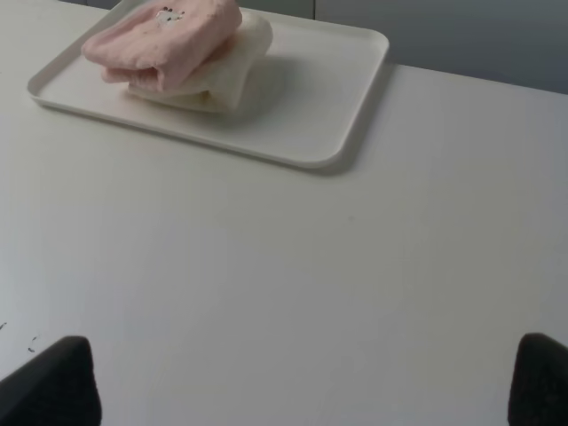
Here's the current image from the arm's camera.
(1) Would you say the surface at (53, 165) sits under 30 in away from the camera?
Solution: yep
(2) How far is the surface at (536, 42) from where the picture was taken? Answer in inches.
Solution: 26.5 in
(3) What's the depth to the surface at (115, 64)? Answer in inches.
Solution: 22.1 in
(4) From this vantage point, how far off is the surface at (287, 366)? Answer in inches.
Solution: 15.4 in
